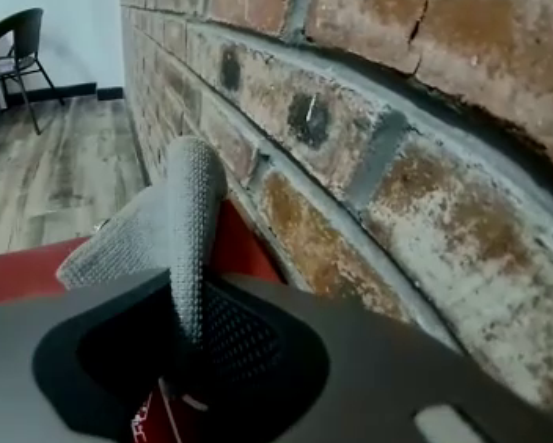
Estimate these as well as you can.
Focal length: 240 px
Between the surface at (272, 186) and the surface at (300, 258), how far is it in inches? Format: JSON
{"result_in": 1.9}
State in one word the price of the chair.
unknown
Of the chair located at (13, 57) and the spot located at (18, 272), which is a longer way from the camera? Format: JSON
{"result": "chair"}
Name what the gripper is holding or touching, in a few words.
a gray textured cloth
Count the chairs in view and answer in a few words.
one chair
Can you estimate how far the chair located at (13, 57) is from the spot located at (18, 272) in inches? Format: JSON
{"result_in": 58.9}
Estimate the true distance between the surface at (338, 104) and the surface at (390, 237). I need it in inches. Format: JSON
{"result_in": 2.3}
